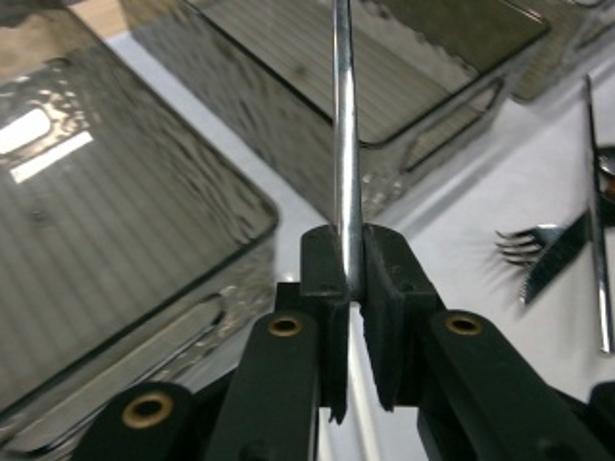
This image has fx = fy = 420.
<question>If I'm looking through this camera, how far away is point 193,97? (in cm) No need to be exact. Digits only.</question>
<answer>30</answer>
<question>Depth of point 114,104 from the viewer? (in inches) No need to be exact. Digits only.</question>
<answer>11</answer>
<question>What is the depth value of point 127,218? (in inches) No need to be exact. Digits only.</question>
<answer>10</answer>
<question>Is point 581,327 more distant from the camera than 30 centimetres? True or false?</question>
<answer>false</answer>
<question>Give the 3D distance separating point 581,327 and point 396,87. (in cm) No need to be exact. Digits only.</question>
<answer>20</answer>
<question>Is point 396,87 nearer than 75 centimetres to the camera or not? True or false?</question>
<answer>true</answer>
